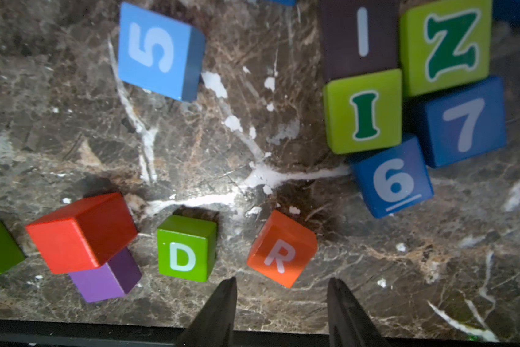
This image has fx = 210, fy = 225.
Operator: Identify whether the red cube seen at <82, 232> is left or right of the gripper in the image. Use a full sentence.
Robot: The lateral correction needed for the red cube seen at <82, 232> is to the left.
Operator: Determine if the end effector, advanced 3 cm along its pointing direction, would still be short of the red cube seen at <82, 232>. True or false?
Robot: False
